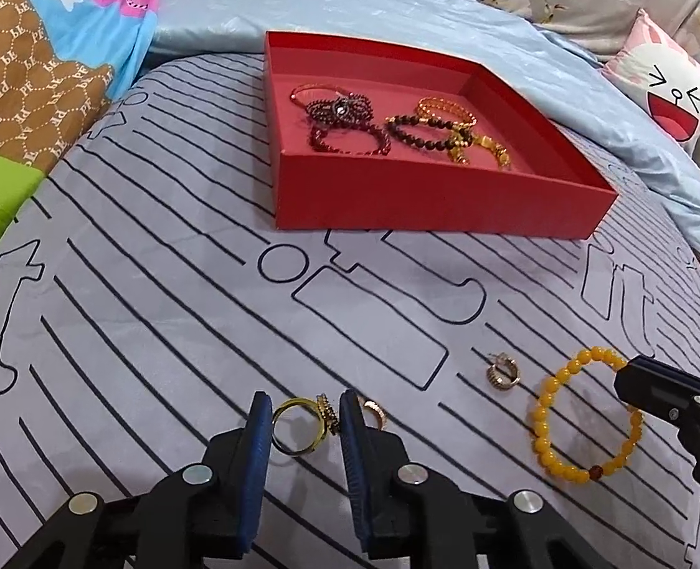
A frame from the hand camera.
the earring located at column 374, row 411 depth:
15.1 centimeters
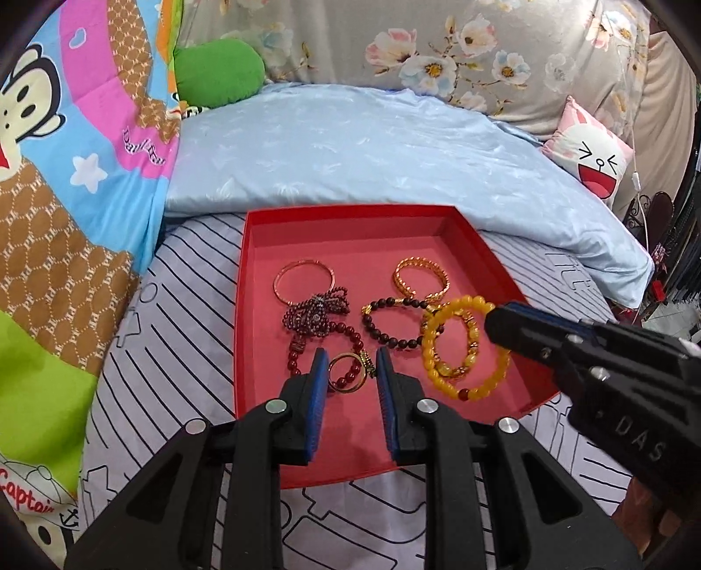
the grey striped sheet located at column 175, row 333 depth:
20.3 centimeters
